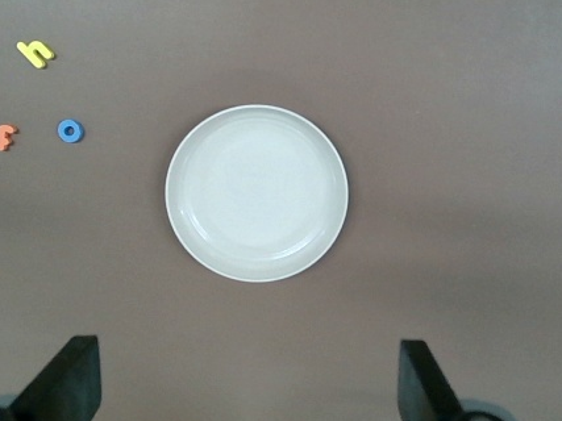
**Do you know how wide the beige plate is?**
approx. 20.1 cm

